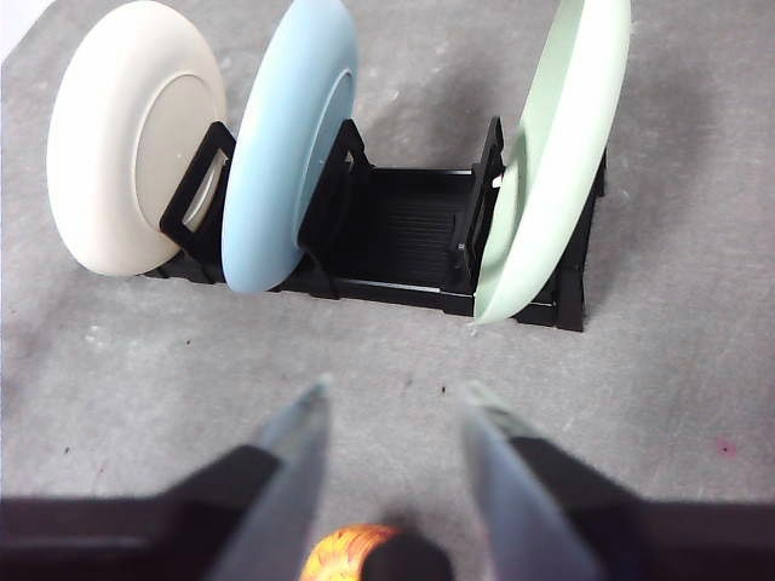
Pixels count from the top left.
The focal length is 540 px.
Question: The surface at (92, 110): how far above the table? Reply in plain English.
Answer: Its height is 17.6 cm.

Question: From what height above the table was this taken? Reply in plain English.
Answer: It's 33.6 cm up.

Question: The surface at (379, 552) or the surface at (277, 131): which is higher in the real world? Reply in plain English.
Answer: It's the surface at (277, 131).

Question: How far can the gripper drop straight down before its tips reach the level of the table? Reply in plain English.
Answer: I'd estimate 21.3 cm.

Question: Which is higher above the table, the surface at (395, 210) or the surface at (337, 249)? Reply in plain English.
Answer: It's the surface at (337, 249).

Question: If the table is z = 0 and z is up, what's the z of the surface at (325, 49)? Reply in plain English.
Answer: Its height is 16.4 cm.

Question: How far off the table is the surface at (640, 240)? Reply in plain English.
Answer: It's 0.0 cm up.

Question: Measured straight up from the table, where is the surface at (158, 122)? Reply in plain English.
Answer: It's 12.9 cm up.

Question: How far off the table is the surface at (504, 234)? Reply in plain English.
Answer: Its height is 2.3 cm.

